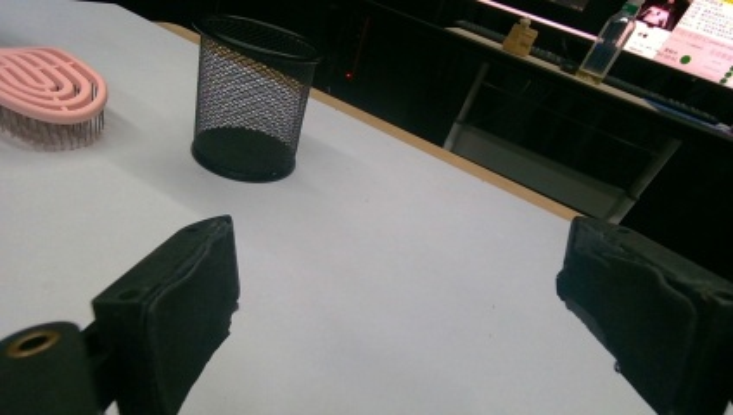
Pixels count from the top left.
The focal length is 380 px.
Input: Is the gap between the camera and the spot at x=391, y=106 smaller than 3000 millimetres?
Output: Yes
Input: How far away does the cup at pixel x=251, y=95 sit from the point where this was shot? Use a full sentence.
Output: The cup at pixel x=251, y=95 lies at roughly 250 millimetres from the camera.
Input: Please compare the spot at x=498, y=19 and the spot at x=52, y=298 and say which is nearer to the camera. Use a full sentence.
Output: Between the spot at x=498, y=19 and the spot at x=52, y=298, the one that comes first in depth is the spot at x=52, y=298.
Input: Depth of the spot at x=555, y=197 from the viewer? Use a full sentence.
Output: The camera sees the spot at x=555, y=197 at a depth of 1633 millimetres.
Input: From the camera's point of view, is the spot at x=671, y=68 or the spot at x=111, y=194 farther away? Use a full sentence.
Output: Of the spot at x=111, y=194 and the spot at x=671, y=68, the one sitting further away is the spot at x=671, y=68.
Input: I'd like to know the distance between the spot at x=498, y=19 and the cup at pixel x=251, y=95. Use a full sentence.
Output: The 3D distance between the spot at x=498, y=19 and the cup at pixel x=251, y=95 comes to 1483 millimetres.
Input: So how far away from us is the spot at x=481, y=286 in this picture? Use a full sentence.
Output: Looking through the camera, the spot at x=481, y=286 is about 264 millimetres away.
